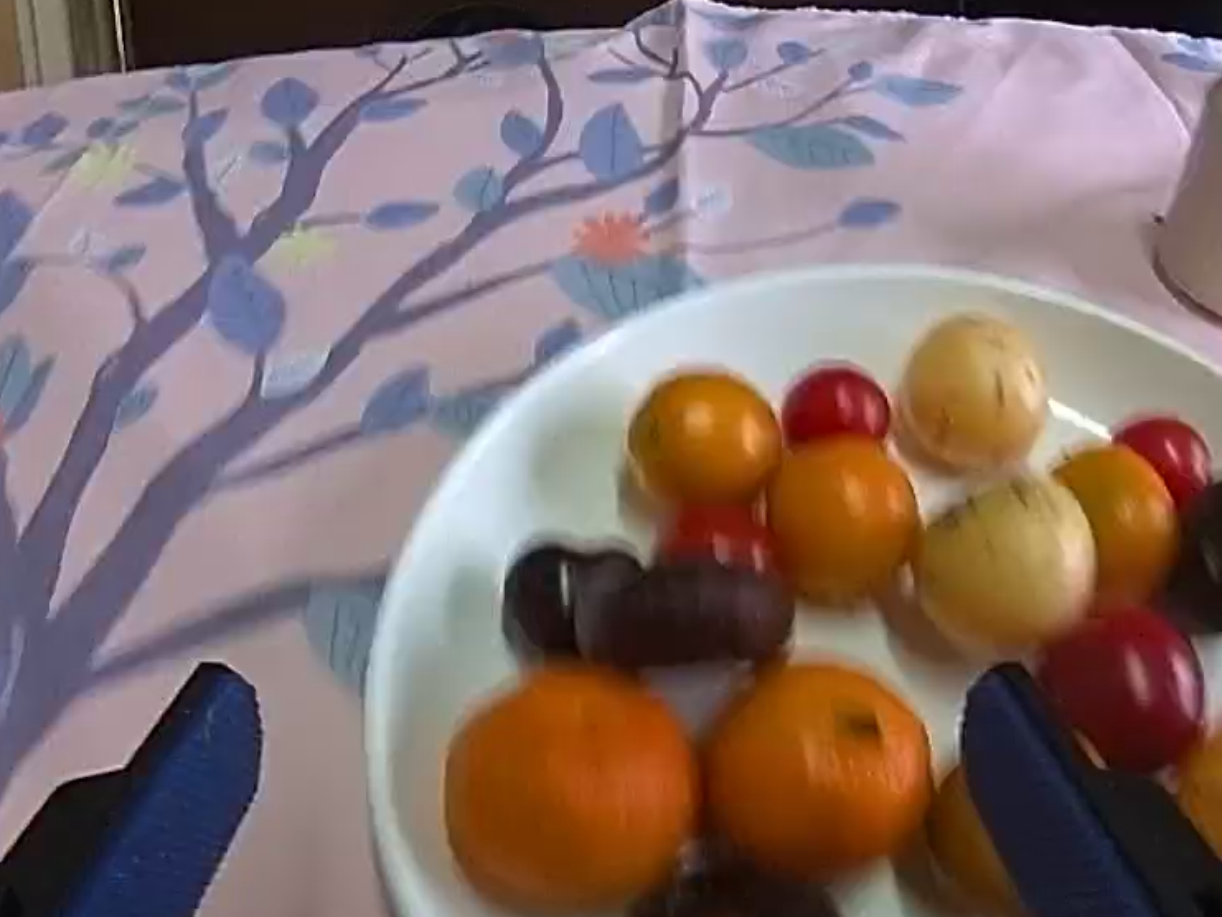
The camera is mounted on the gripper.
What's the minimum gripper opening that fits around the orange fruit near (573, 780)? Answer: 4.4 centimeters
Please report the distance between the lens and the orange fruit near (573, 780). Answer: 16.2 centimeters
